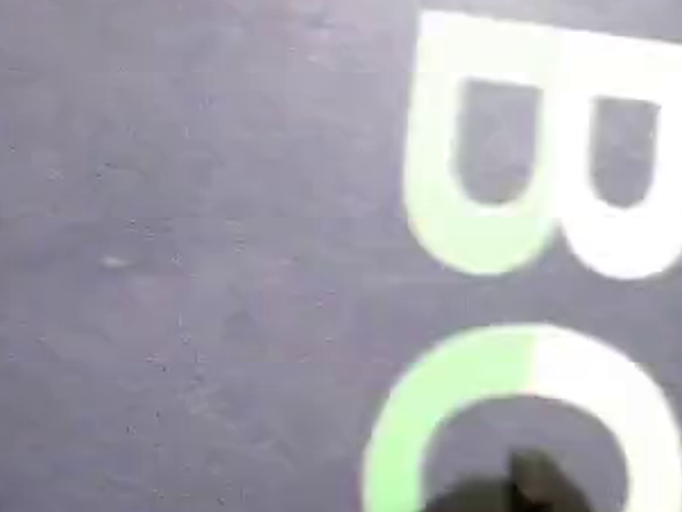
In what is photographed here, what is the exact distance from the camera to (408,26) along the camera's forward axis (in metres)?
0.117

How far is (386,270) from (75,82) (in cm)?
5.3

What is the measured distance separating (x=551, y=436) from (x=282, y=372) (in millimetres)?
43

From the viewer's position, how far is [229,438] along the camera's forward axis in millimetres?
122

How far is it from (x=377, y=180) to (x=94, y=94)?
0.141 feet

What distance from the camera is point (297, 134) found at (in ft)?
0.386

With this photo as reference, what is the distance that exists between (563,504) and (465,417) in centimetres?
2.7

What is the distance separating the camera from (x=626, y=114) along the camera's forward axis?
0.397 feet

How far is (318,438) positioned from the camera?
0.123 metres

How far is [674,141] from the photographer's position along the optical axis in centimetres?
12.2

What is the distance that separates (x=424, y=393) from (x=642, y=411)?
1.39 inches

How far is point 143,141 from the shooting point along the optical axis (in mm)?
116

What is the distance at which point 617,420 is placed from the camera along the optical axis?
0.412 ft

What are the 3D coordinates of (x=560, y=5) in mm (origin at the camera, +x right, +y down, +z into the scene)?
(35, -39, 118)

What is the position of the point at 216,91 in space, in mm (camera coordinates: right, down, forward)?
(-18, -24, 116)

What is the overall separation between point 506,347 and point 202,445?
47mm

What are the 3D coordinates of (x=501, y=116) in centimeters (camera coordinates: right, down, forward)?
(2.5, -2.2, 12.0)

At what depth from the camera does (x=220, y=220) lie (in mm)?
118
